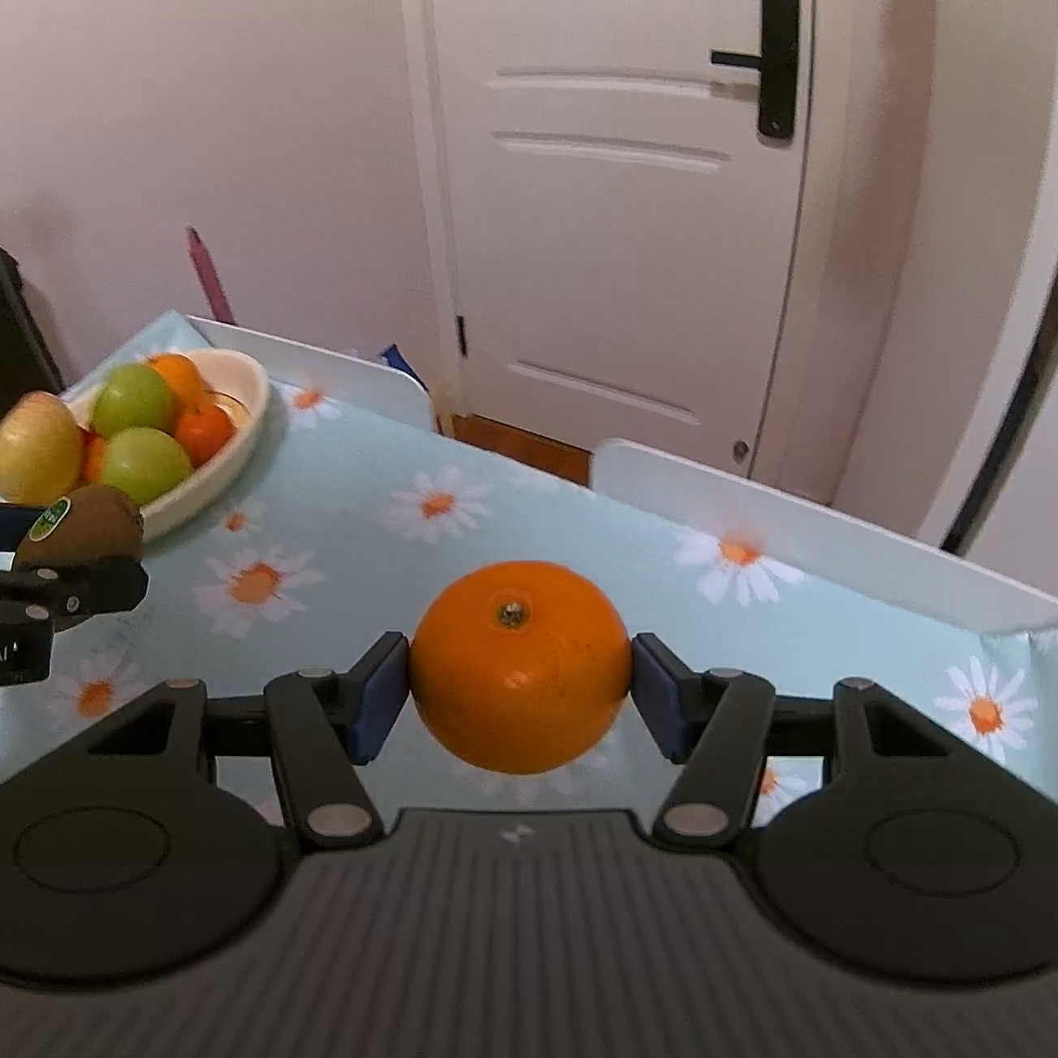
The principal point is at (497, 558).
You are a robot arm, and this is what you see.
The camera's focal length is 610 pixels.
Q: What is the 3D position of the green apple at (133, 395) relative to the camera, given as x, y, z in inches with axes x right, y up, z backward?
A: (-8.6, 2.4, -11.7)
